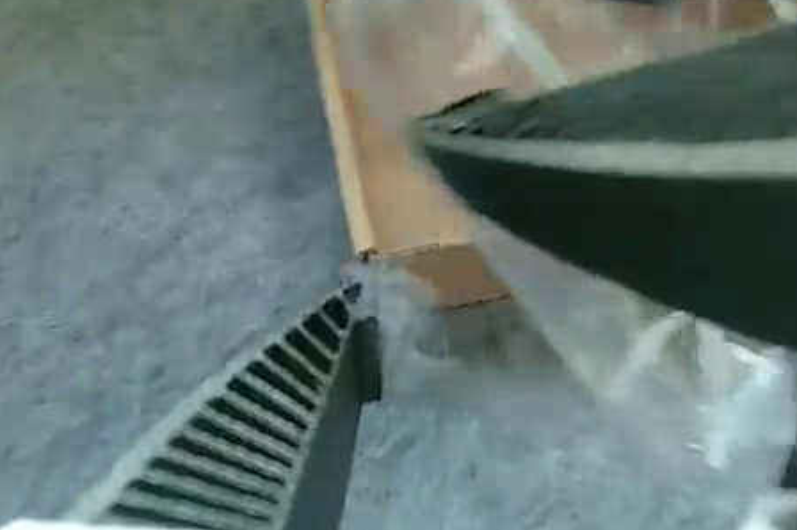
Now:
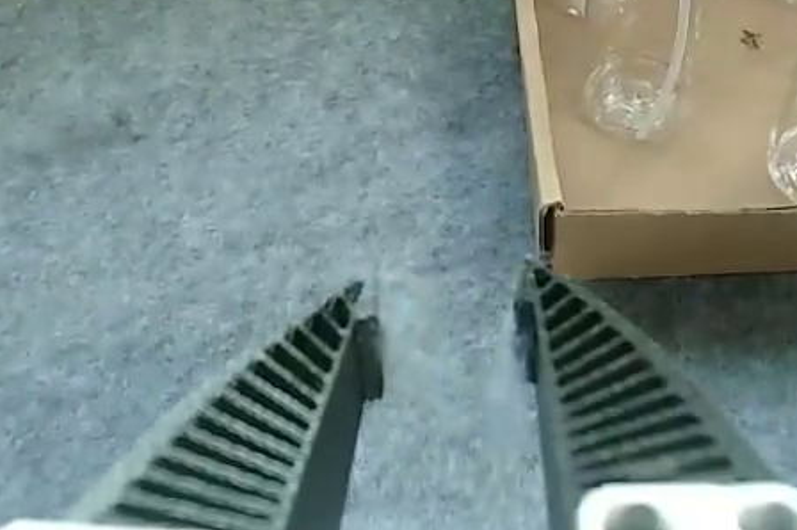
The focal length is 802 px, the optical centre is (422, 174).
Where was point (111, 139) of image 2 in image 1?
out of view
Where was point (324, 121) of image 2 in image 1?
[159, 200]
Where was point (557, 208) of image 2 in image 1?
[371, 253]
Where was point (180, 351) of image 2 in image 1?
[31, 453]
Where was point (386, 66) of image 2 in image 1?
[214, 138]
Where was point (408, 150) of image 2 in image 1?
[242, 217]
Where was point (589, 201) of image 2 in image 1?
[415, 239]
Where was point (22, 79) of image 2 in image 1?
out of view
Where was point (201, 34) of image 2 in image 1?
[26, 132]
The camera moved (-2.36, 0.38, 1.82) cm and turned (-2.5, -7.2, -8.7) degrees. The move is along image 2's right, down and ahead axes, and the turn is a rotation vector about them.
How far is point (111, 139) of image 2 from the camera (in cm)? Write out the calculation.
Match in image 1: out of view, so can't triangulate
Depth ≈ 29.2 cm
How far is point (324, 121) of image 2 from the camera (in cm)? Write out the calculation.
Match in image 1: (159, 200)
Lens distortion: small
Corrected for the turn = (159, 200) rotated by (2.5, 7.2, 8.7) degrees = (268, 133)
Disparity in x = 268 - 324 = -56 px
Pixels from centre = 268 - 422 = -154 px
Depth = (focal length * move right - pixels from centre * move ahead) / disparity = (802 * (-2.36) - (-154) * 1.82) / (-56) = (-1892.72 - (-280.28)) / (-56) = -1612.44 / (-56) = 28.8 cm
